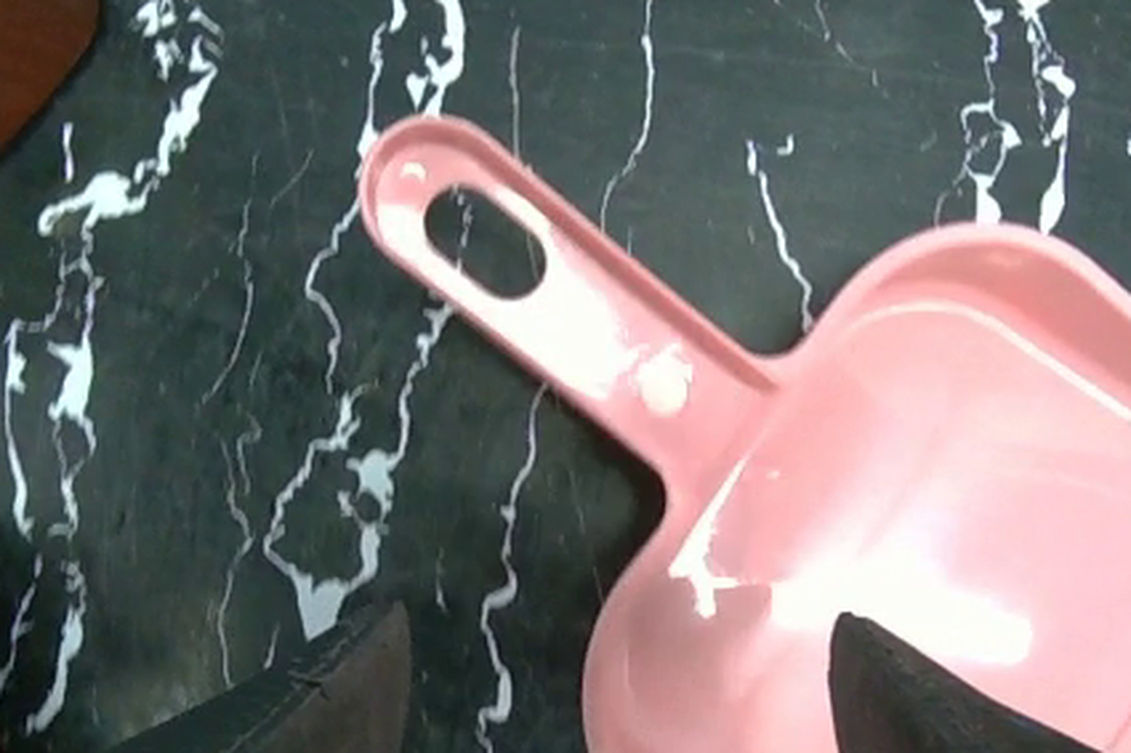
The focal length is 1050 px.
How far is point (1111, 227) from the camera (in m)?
0.227
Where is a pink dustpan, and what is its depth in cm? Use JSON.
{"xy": [988, 464], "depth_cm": 22.3}
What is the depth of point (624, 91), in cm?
22.3
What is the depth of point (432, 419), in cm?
22.0
